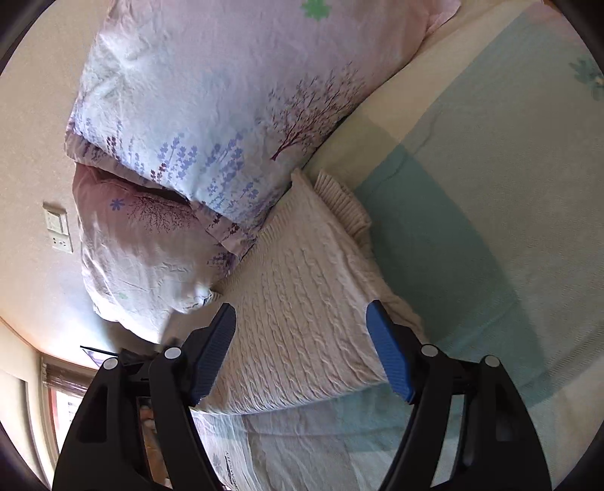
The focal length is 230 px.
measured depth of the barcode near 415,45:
not in view
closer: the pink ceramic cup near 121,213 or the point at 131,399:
not in the image
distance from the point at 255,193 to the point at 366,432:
28.1 cm
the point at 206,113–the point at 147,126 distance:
6.9 cm
